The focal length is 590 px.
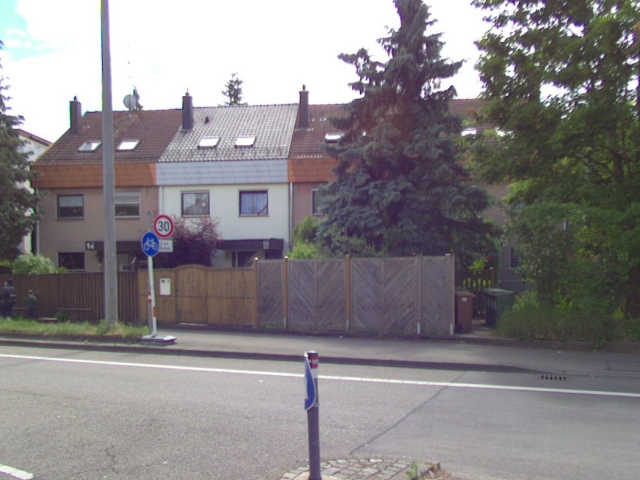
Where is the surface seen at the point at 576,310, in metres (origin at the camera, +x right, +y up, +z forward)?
(5.39, -1.45, 12.58)

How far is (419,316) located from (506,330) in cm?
194

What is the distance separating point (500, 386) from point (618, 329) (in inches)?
184

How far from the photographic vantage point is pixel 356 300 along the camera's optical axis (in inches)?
575

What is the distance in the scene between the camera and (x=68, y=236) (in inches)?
1071

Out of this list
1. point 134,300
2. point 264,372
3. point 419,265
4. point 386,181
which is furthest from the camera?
point 134,300

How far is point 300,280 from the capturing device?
15.5m

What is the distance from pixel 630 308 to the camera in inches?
538

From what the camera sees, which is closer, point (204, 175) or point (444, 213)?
point (444, 213)

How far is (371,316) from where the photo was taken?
14.4 metres

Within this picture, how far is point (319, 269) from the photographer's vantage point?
15.2m

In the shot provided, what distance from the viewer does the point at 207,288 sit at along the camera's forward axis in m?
16.9

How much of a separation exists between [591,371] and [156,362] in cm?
837

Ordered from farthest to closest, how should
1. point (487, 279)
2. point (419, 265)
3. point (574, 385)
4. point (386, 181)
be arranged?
point (487, 279) > point (386, 181) > point (419, 265) > point (574, 385)

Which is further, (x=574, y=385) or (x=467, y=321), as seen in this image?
(x=467, y=321)

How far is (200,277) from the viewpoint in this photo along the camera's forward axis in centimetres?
1711

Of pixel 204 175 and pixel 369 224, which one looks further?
pixel 204 175

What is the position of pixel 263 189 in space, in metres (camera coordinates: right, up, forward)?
(-2.57, 2.20, 26.83)

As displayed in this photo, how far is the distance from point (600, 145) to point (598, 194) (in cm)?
121

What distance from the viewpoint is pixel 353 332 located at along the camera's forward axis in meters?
14.6

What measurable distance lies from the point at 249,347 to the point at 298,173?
1425cm

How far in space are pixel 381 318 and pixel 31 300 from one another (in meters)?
13.3

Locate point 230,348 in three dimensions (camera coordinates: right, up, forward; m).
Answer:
(-2.01, -2.39, 13.01)
